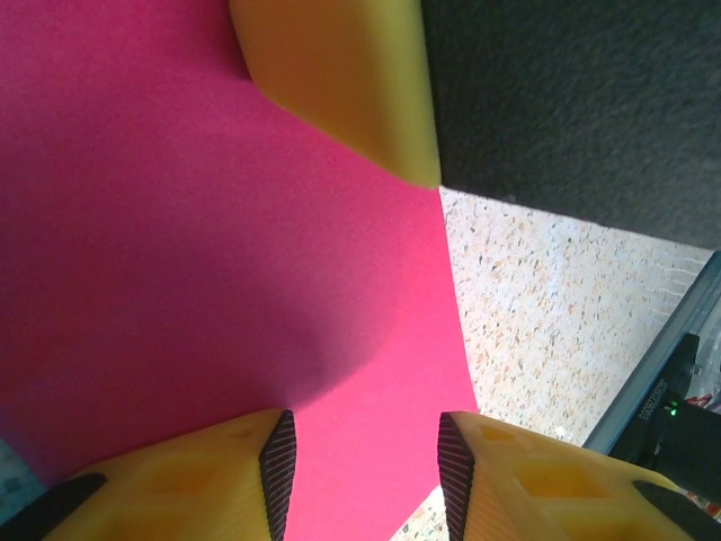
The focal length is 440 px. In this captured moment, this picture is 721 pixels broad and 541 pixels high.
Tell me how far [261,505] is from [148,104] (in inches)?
2.55

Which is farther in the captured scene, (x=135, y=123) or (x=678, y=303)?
(x=678, y=303)

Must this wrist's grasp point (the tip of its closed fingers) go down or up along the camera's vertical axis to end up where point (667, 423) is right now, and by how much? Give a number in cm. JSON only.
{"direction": "down", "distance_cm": 8.0}

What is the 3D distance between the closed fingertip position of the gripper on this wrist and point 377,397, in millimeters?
21

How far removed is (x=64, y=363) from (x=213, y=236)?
2.8cm

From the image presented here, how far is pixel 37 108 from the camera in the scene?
0.177 feet

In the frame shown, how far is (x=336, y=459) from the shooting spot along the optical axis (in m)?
0.109

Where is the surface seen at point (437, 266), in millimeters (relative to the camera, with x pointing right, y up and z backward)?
(21, 1, -118)

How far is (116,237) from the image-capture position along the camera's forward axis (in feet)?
0.207

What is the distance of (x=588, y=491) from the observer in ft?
0.204

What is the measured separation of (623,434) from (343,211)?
32.3 cm

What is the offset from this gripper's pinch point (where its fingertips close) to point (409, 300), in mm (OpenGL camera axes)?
(11, 26, -20)

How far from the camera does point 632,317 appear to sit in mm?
261

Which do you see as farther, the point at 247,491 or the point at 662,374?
the point at 662,374

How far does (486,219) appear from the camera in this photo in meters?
0.129

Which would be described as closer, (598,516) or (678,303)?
(598,516)

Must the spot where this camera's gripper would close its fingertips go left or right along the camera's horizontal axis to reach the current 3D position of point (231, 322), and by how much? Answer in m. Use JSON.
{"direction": "left", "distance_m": 0.024}

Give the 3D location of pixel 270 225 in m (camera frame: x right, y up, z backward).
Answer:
(-0.016, 0.008, -0.080)

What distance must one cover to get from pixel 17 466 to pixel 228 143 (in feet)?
0.187

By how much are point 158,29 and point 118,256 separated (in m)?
0.033

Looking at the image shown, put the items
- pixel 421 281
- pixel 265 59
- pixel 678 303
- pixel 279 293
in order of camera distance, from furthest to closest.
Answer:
pixel 678 303
pixel 421 281
pixel 279 293
pixel 265 59

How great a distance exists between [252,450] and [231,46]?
64 mm

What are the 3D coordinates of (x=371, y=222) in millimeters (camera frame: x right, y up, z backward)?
(2, 11, -98)

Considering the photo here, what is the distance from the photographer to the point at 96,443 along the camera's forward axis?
6.8cm

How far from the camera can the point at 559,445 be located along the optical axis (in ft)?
0.235

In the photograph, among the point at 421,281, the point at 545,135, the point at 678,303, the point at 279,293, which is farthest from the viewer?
the point at 678,303

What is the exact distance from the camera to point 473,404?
0.494ft
